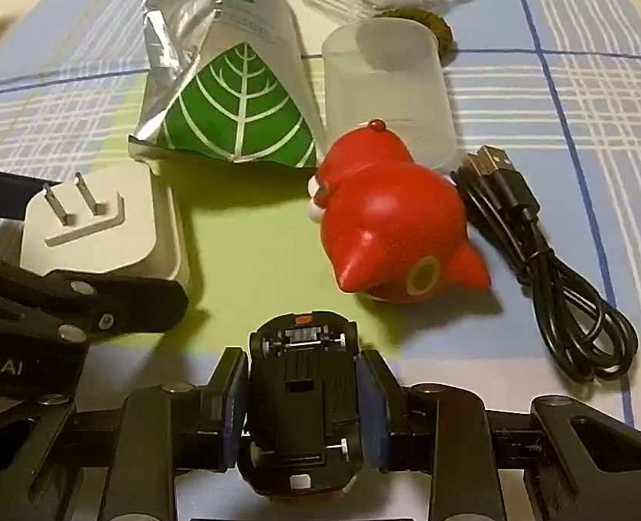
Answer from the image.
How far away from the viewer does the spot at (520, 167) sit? 23 centimetres
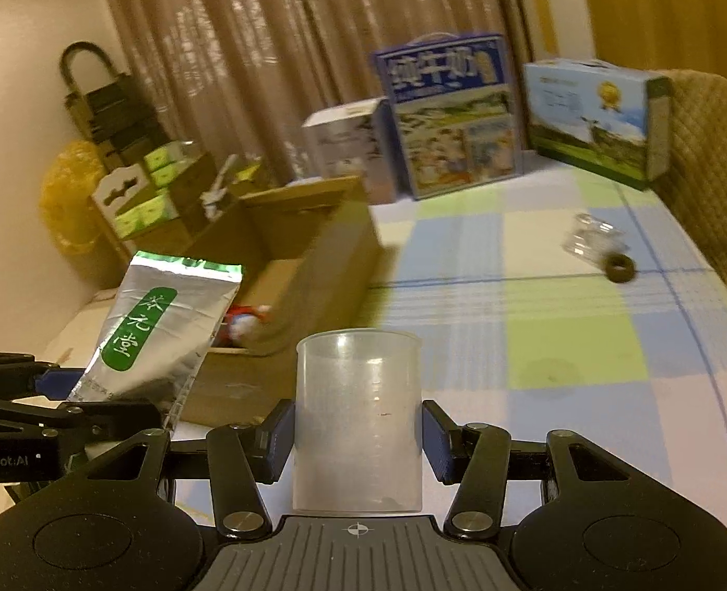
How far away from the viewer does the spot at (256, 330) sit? 30 centimetres
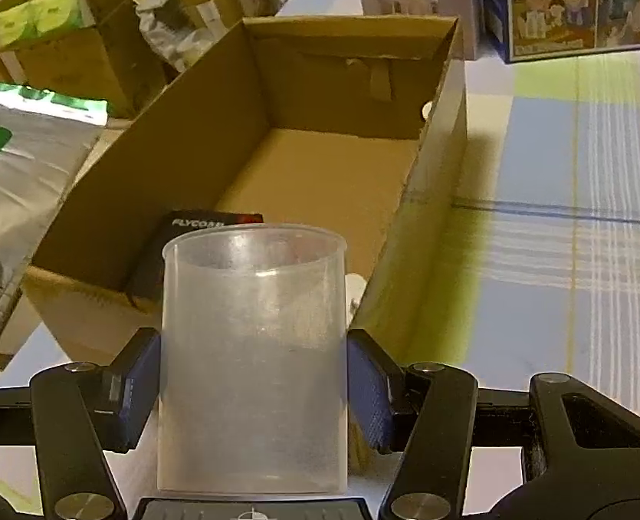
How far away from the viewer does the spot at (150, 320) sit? 27 centimetres
